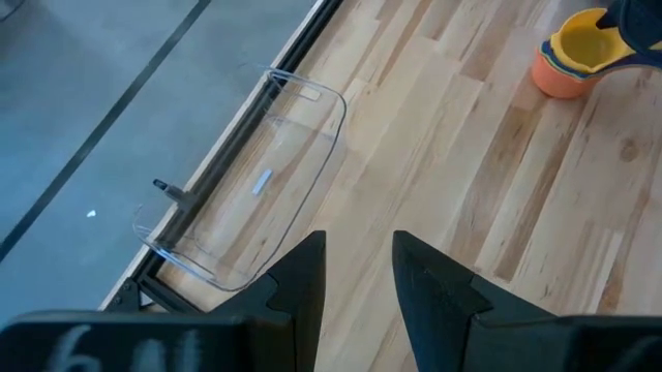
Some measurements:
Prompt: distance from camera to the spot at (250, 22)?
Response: 1814 millimetres

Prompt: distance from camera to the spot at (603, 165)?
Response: 418 millimetres

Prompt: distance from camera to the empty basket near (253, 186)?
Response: 486 millimetres

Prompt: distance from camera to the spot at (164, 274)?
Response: 461 millimetres

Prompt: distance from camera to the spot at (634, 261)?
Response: 377 millimetres

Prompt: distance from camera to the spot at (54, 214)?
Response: 1600 millimetres

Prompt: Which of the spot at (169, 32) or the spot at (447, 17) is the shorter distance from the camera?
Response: the spot at (447, 17)

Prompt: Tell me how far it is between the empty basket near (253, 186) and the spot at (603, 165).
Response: 462 millimetres

